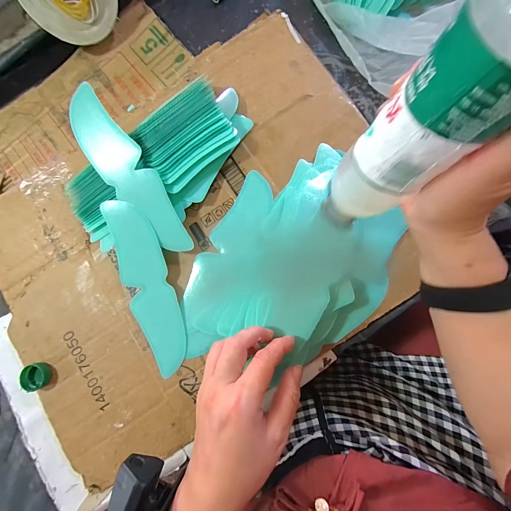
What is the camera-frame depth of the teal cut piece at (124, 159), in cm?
30.6
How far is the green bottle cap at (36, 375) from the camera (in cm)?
32.2
